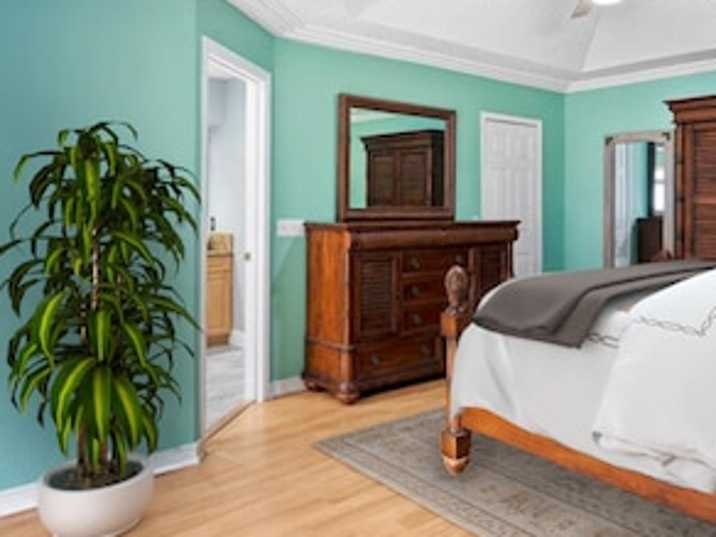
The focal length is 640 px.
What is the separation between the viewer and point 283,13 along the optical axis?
3.81 m

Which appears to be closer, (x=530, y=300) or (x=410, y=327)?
(x=530, y=300)

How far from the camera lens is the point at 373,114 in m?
4.63

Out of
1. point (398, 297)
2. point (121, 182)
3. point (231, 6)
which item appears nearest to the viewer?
point (121, 182)

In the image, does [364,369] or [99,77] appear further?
[364,369]

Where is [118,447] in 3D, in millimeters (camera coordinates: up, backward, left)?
(-642, -2514, 857)

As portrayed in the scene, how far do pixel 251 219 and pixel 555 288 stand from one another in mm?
2160

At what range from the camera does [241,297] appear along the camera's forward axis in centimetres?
579

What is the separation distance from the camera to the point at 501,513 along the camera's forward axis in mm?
2580

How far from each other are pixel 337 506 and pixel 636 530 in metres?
1.17

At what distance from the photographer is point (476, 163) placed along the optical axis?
17.3 ft

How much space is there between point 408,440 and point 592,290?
4.63 ft

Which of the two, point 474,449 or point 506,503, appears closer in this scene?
point 506,503

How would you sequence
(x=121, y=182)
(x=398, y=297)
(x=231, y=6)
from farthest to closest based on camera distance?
(x=398, y=297)
(x=231, y=6)
(x=121, y=182)

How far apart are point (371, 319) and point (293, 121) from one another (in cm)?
140

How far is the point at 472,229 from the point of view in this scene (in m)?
4.53

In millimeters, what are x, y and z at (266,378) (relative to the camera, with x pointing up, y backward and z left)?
(-677, -4195, 553)

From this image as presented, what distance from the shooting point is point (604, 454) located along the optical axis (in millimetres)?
2256

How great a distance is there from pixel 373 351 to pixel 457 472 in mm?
1340

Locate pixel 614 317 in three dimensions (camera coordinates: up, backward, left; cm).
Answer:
(-18, -232, -95)

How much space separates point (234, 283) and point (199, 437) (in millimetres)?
2624

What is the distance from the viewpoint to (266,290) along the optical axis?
4.11 m

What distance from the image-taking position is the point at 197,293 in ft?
10.7
